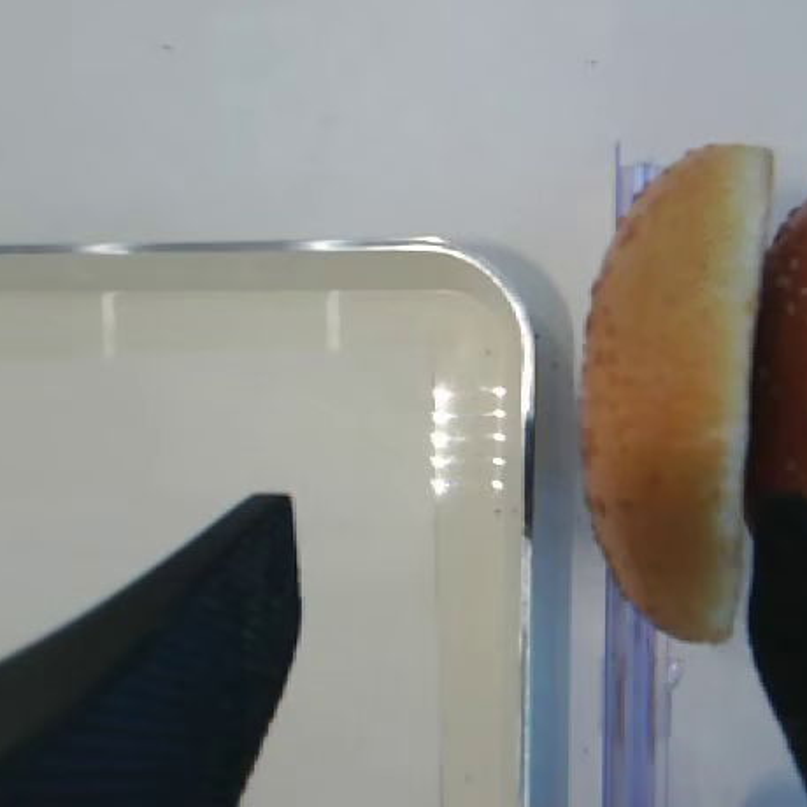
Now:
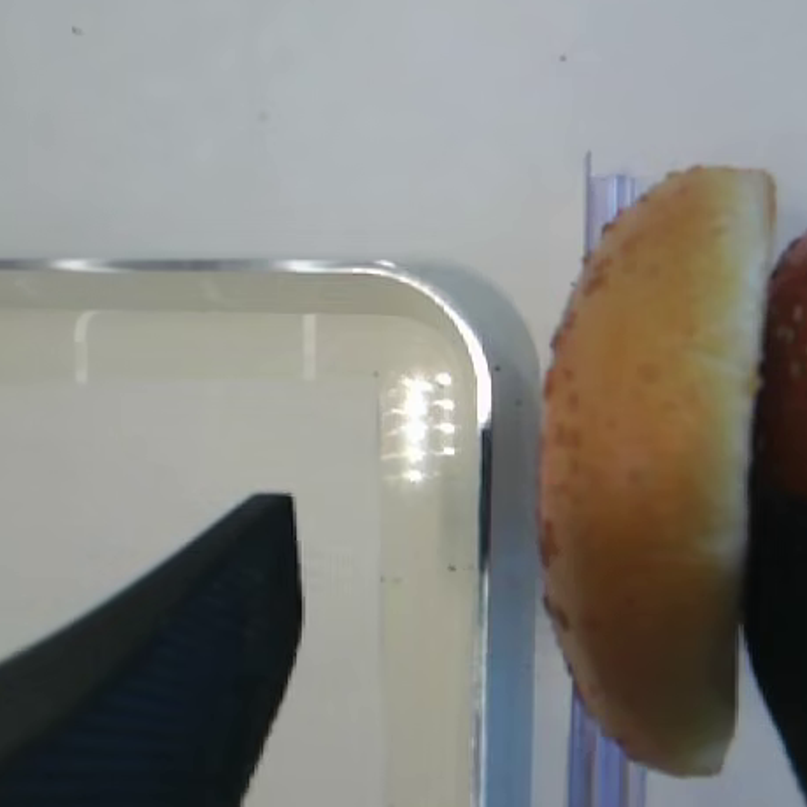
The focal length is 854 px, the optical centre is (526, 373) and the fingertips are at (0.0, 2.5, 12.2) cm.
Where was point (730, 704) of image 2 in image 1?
[737, 570]
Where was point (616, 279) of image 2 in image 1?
[645, 231]
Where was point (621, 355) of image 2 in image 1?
[649, 289]
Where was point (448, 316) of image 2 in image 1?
[493, 285]
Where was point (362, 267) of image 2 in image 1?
[406, 244]
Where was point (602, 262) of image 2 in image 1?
[633, 220]
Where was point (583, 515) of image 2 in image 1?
[618, 417]
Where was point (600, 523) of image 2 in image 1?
[632, 421]
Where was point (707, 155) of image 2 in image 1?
[720, 137]
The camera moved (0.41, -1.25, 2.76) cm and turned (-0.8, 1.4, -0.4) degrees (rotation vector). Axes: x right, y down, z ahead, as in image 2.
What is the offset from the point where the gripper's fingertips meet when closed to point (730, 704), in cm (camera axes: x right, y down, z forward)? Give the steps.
In image 1: (737, 570)
Lens distortion: small
Corrected for the turn = (737, 570) rotated by (0.8, -1.4, 0.4) degrees = (713, 558)
Parallax in y = 558 − 704 = -146 px
Pixels from centre = 558 − 373 = 185 px
Depth = (focal length × move down − pixels from centre × move ahead) ÷ parallax = (854 × (-1.25) − 185 × 2.76) ÷ (-146) = (-1067.5 − 510.6) ÷ (-146) = -1578.1 ÷ (-146) = 10.8 cm
Right of the camera = (x − centre x) × depth ÷ focal length = (730 − 526) × 10.8 ÷ 854 = 2.6 cm
Down from the camera = (y − centre y) × depth ÷ focal length = (704 − 373) × 10.8 ÷ 854 = 4.2 cm
Offset = (right, down, depth) − fingertips = (2.6, 4.2, 10.8) − (0.0, 2.5, 12.2) = (2.6, 1.7, -1.4) cm
Between the fingers? maybe
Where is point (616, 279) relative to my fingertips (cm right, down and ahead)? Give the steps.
In image 1: (645, 231)
Lens distortion: small
Corrected for the turn = (645, 231) rotated by (0.8, -1.4, 0.4) degrees = (625, 220)
Parallax in y = 220 − 279 = -59 px
Pixels from centre = 220 − 373 = -153 px
Depth = (focal length × move down − pixels from centre × move ahead) ÷ parallax = (854 × (-1.25) − (-153) × 2.76) ÷ (-59) = (-1067.5 − (-422.28)) ÷ (-59) = -645.22 ÷ (-59) = 10.9 cm
Right of the camera = (x − centre x) × depth ÷ focal length = (616 − 526) × 10.9 ÷ 854 = 1.1 cm
Down from the camera = (y − centre y) × depth ÷ focal length = (279 − 373) × 10.9 ÷ 854 = -1.2 cm
Offset = (right, down, depth) − fingertips = (1.1, -1.2, 10.9) − (0.0, 2.5, 12.2) = (1.1, -3.7, -1.3) cm
Between the fingers? no
